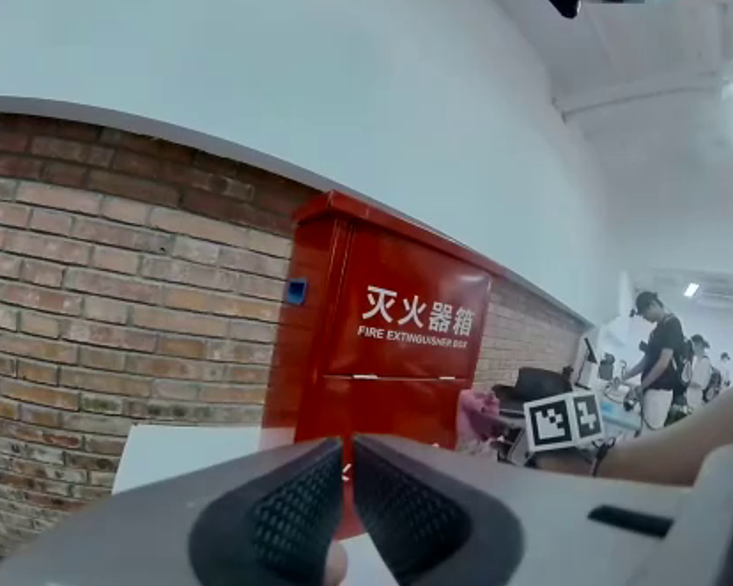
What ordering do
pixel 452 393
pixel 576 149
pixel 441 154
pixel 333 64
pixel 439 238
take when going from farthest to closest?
pixel 576 149, pixel 441 154, pixel 333 64, pixel 452 393, pixel 439 238

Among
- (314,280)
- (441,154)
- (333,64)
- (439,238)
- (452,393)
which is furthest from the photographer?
(441,154)

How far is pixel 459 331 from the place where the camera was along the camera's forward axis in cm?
44.1

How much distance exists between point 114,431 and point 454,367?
810mm

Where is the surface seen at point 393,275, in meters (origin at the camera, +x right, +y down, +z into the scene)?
(0.037, -0.024, 0.361)

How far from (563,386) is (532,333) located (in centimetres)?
61.0

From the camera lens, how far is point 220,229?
602 millimetres

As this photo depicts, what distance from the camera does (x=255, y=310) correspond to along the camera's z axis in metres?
0.668

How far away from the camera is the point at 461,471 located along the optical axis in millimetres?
72

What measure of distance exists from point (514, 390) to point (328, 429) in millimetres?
1244

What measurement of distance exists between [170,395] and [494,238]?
4.076ft

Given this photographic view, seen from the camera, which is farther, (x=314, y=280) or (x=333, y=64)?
(x=333, y=64)

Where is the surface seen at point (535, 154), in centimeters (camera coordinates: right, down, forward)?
(95.2, -77.6, 129.9)

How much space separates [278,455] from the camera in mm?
85

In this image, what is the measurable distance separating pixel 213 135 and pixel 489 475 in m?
0.644

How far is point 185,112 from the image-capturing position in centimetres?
41.5

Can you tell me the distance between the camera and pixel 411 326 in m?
0.384

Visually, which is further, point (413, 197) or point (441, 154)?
point (441, 154)

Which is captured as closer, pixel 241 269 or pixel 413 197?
pixel 241 269

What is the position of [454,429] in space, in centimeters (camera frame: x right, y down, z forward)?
(16.9, 25.6, 46.4)

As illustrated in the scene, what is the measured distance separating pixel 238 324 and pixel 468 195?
88.0cm

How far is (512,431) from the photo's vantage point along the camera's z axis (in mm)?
338

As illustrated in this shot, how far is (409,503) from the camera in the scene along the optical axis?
7.2 centimetres
